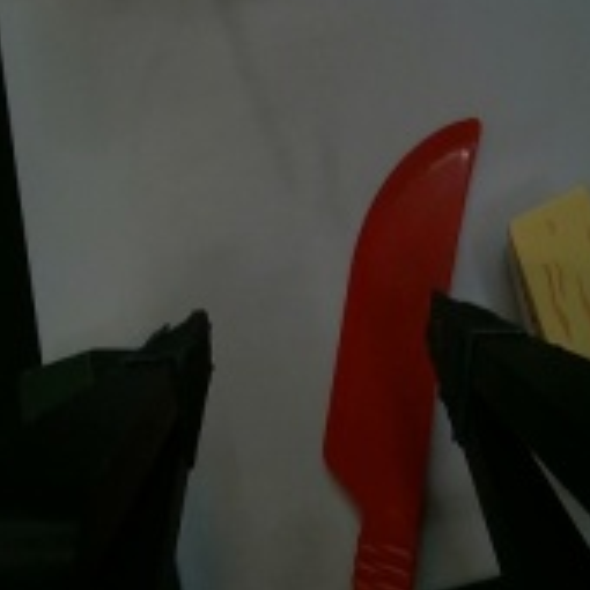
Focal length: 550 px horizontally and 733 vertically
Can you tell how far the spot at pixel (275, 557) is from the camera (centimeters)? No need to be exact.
23
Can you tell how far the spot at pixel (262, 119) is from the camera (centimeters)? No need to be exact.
24
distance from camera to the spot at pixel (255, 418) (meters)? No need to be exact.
0.23
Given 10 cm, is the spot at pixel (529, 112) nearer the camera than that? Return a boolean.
False
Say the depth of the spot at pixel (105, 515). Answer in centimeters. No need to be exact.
8
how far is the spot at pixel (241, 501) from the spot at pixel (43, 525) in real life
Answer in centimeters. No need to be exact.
17
